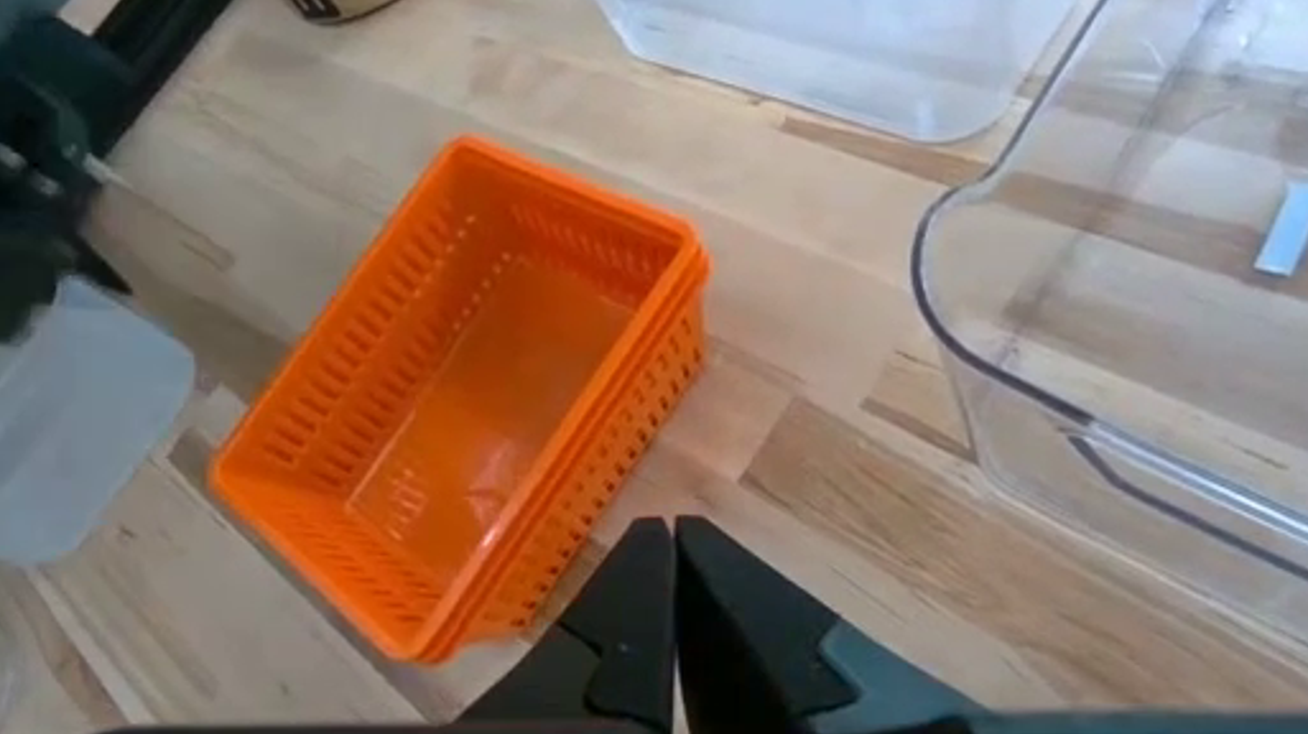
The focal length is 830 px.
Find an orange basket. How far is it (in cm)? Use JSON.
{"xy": [437, 444], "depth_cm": 33.2}
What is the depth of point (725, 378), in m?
0.310
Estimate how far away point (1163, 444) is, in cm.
24.8
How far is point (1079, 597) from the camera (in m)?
0.240
